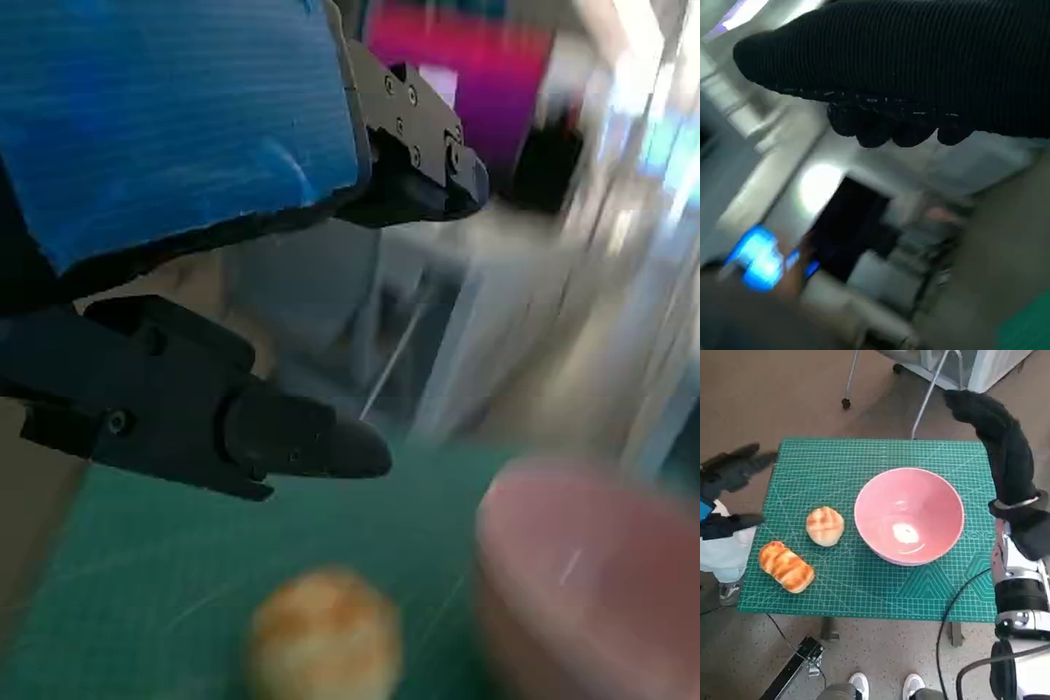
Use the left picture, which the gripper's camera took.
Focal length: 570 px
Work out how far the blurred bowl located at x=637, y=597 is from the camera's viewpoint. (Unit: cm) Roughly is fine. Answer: 37 cm
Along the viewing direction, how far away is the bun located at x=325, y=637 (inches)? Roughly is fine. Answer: 11 in
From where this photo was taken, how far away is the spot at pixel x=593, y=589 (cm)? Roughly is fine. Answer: 38 cm
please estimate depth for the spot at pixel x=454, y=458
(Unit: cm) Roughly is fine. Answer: 52 cm
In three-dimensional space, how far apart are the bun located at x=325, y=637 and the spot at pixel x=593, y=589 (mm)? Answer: 211 mm
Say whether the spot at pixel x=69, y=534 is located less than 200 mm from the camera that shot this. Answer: Nope
